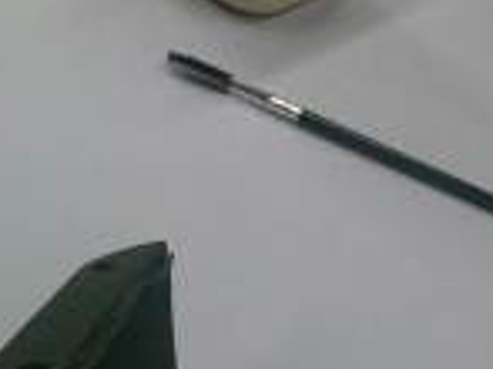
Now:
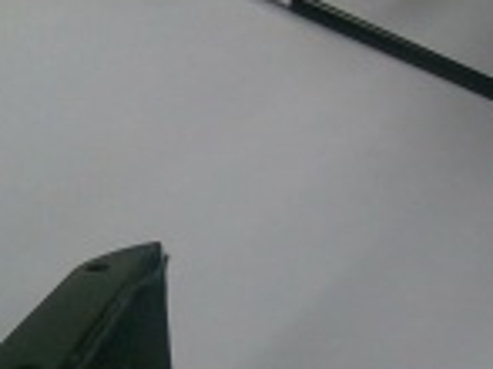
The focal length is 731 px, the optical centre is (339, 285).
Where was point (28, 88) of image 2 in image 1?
[62, 196]
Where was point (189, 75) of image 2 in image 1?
[206, 184]
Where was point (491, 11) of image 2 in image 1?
[479, 126]
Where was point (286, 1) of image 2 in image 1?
[295, 117]
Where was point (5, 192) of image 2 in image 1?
[39, 291]
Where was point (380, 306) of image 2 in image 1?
out of view
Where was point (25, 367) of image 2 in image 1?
on the gripper
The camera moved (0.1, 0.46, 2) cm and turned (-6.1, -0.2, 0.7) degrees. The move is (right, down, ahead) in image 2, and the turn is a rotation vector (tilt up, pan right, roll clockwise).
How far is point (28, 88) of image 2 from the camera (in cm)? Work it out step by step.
In image 1: (62, 196)
Lens distortion: small
Corrected for the turn = (62, 196) rotated by (6.1, 0.2, -0.7) degrees = (58, 119)
Parallax in y = 119 - 88 = 31 px
Pixels from centre = 119 - 285 = -166 px
Depth = (focal length * move down - pixels from centre * move ahead) / parallax = (731 * 0.46 - (-166) * 2) / 31 = (336.26 - (-332)) / 31 = 668.26 / 31 = 21.6 cm
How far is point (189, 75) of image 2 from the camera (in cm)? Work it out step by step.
In image 1: (206, 184)
Lens distortion: small
Corrected for the turn = (206, 184) rotated by (6.1, 0.2, -0.7) degrees = (204, 105)
Parallax in y = 105 - 75 = 30 px
Pixels from centre = 105 - 285 = -180 px
Depth = (focal length * move down - pixels from centre * move ahead) / parallax = (731 * 0.46 - (-180) * 2) / 30 = (336.26 - (-360)) / 30 = 696.26 / 30 = 23.2 cm
